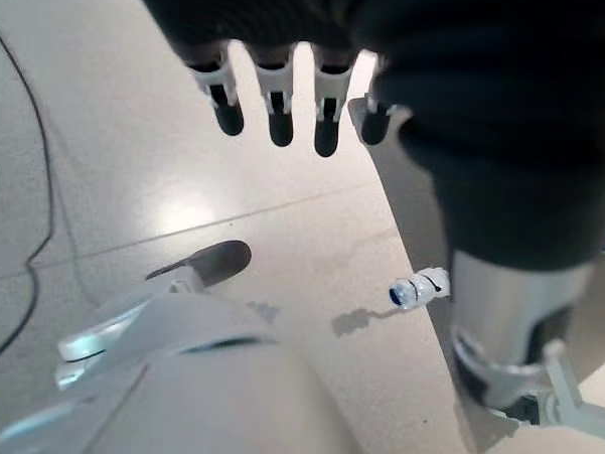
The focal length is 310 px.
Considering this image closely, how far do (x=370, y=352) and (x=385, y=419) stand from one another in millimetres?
136

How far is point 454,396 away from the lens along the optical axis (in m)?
0.695

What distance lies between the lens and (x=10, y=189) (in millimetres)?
621

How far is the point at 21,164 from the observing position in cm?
63.9

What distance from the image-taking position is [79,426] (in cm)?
14.6

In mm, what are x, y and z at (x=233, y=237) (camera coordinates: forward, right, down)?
(685, -150, 22)

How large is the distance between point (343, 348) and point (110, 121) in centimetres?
69.5

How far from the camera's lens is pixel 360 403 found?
636 millimetres

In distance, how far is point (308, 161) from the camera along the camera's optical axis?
31.05 inches

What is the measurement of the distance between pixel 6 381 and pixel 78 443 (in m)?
0.576

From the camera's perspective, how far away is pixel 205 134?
74.1 cm

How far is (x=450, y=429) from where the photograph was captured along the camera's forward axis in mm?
667

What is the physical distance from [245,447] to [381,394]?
602 mm

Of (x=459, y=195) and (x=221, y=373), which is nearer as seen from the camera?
(x=459, y=195)

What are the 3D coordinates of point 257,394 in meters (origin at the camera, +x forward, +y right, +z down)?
(0.183, -0.027, 0.100)

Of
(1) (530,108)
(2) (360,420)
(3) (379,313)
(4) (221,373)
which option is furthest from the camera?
(3) (379,313)

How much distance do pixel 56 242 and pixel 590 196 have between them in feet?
2.483

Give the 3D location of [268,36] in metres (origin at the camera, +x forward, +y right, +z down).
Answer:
(0.087, -0.009, -0.050)

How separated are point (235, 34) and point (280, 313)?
24.17 inches

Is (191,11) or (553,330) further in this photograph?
(553,330)

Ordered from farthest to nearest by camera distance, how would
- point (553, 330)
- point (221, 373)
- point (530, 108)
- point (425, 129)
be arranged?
1. point (221, 373)
2. point (553, 330)
3. point (425, 129)
4. point (530, 108)

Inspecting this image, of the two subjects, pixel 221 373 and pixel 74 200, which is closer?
pixel 221 373

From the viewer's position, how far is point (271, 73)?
5.65 inches
